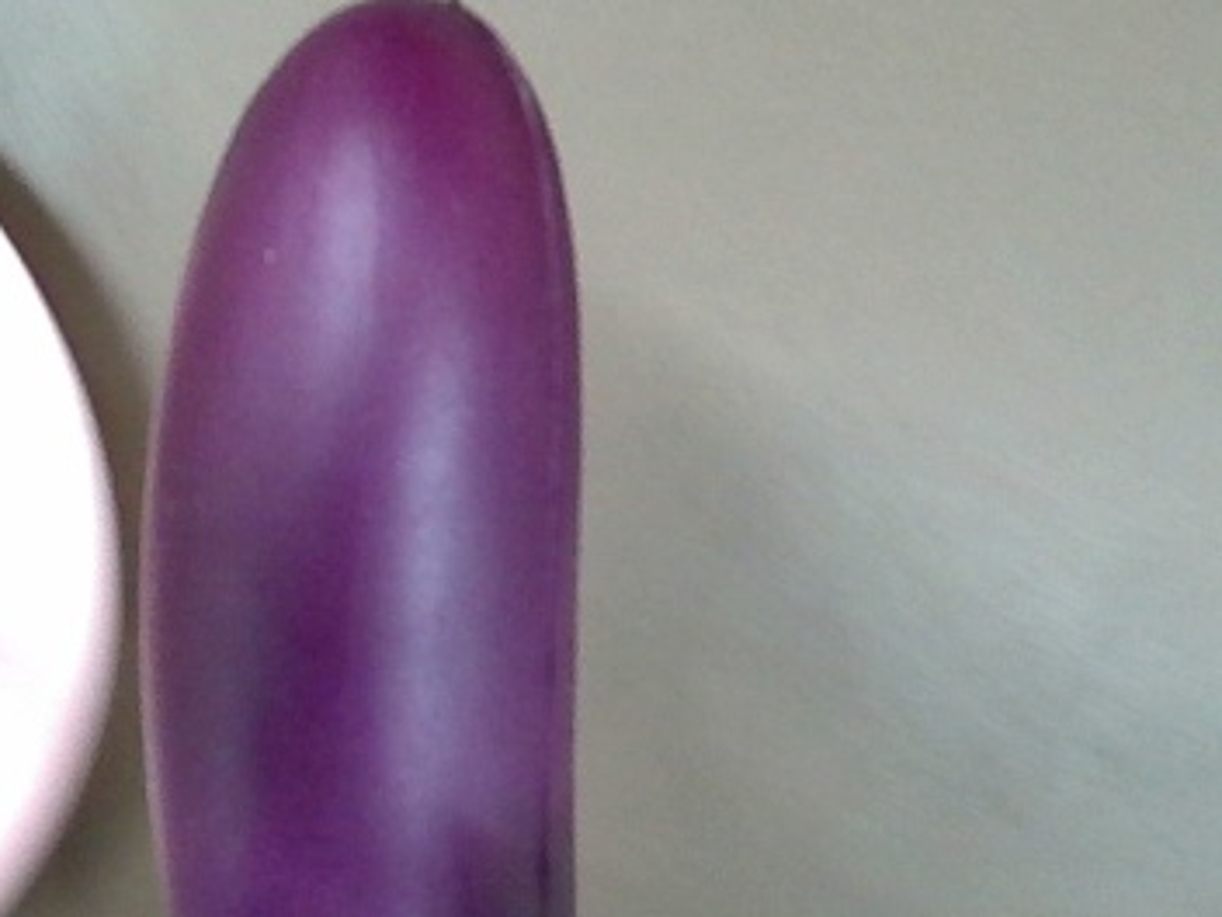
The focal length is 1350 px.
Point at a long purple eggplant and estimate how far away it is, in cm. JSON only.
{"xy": [366, 425], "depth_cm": 10.2}
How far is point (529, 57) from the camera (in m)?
0.244
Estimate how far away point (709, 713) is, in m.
0.272
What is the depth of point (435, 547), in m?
0.104
